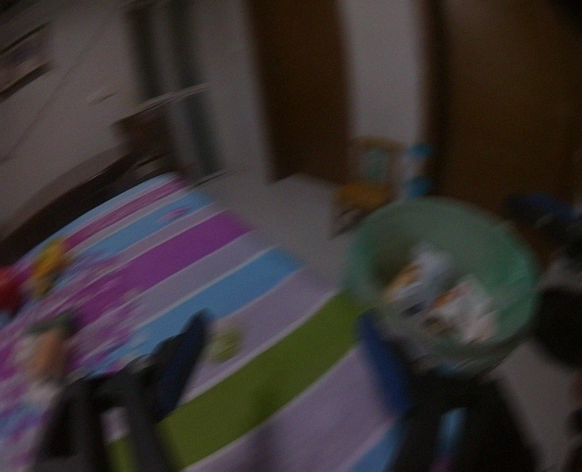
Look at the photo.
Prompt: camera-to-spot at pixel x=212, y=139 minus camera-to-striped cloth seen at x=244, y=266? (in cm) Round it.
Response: 199

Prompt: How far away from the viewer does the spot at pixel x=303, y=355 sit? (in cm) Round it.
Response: 15

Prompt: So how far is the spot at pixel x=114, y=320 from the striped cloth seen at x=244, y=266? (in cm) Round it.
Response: 14

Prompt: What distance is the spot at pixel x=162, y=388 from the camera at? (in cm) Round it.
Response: 6

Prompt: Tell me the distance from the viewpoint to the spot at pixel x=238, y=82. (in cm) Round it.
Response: 181

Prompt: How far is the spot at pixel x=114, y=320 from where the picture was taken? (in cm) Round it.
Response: 18

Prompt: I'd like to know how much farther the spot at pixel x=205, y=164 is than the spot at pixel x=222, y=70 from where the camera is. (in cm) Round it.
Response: 43

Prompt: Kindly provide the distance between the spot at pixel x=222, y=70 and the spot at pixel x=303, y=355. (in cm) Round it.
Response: 246

